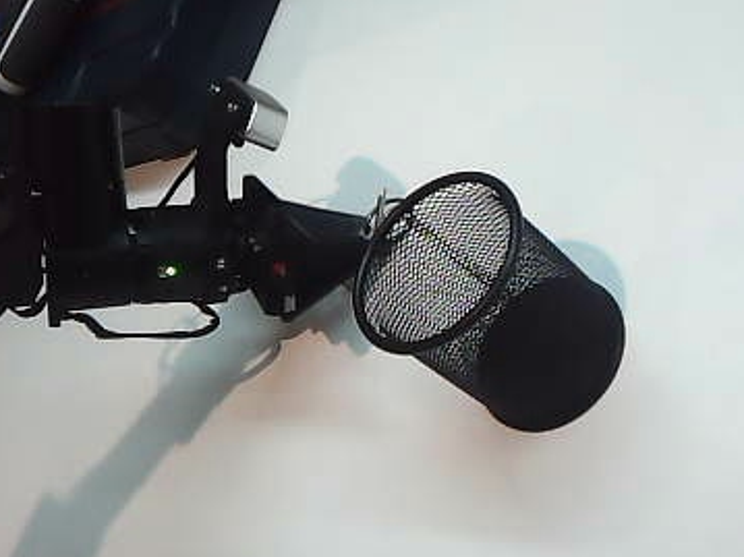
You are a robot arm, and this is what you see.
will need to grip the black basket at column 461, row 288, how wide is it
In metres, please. 0.077 metres
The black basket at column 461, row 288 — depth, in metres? 0.457 metres
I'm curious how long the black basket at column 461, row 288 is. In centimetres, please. 12.7 centimetres
